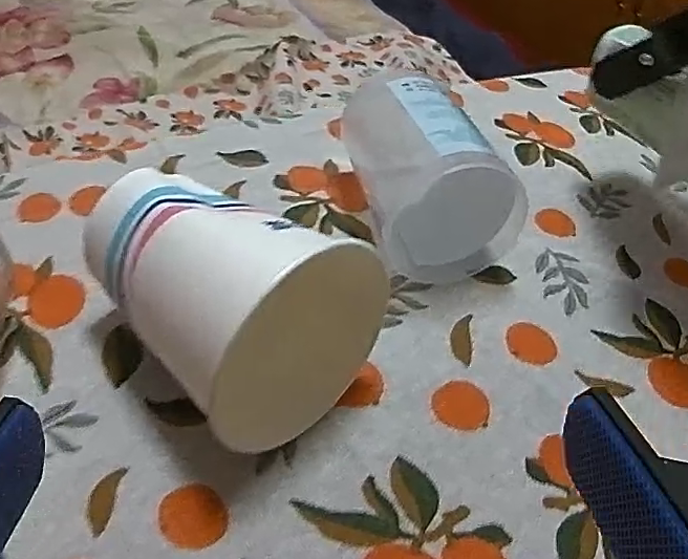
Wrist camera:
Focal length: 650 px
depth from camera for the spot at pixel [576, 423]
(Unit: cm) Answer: 11.2
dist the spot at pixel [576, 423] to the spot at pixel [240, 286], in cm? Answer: 8.8
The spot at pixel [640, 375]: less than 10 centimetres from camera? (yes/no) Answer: no
